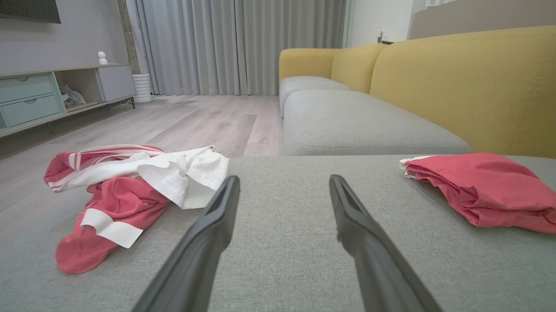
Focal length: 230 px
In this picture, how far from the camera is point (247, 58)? 3.52 m
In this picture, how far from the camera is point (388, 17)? 2.00 m
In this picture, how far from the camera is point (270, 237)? 0.25 m
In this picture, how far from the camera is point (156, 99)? 3.27 m
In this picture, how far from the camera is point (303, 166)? 0.42 m
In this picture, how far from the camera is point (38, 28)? 1.89 m
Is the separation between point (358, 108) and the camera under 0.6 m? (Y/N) N
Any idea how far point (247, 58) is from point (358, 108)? 2.97 m
